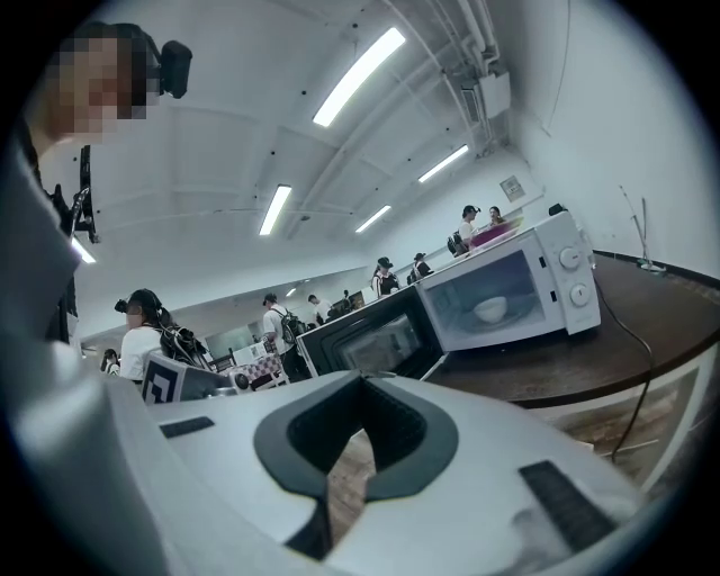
Operator: I need the actual distance from pixel column 275, row 163 to pixel column 224, row 230, not the on-screen one. [centimeters] Format: JSON
Robot: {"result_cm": 190}
Operator: how far is pixel column 296, row 226 from pixel column 243, row 352 in real life
[centimeters] Format: JSON
Robot: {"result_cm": 298}
Operator: I need the actual distance from pixel column 375, row 201 to pixel column 431, row 154, not the on-screen one. [centimeters] Format: JSON
Robot: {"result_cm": 180}
Operator: Give me the depth of pixel column 296, row 226. [centimeters] Format: JSON
Robot: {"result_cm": 386}
